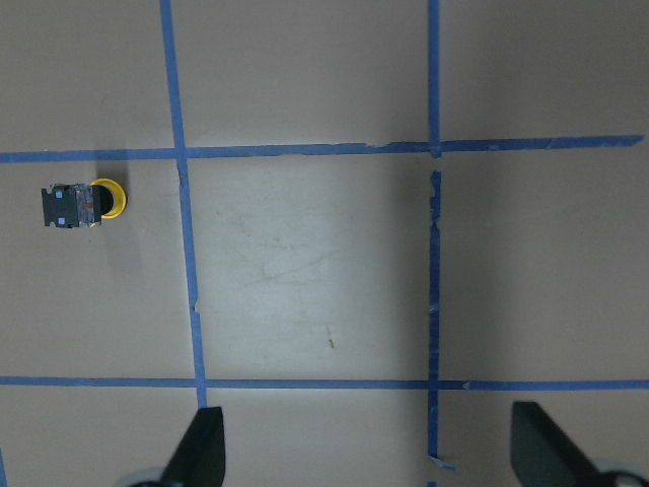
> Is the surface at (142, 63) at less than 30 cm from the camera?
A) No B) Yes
A
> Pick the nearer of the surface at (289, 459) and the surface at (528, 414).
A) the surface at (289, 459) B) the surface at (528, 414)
B
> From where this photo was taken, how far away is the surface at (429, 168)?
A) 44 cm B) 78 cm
A
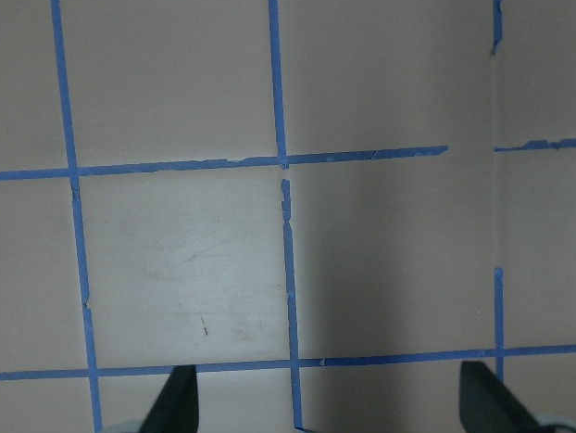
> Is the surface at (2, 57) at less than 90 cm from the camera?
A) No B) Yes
B
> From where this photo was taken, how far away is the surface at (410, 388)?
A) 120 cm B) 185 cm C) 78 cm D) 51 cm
D
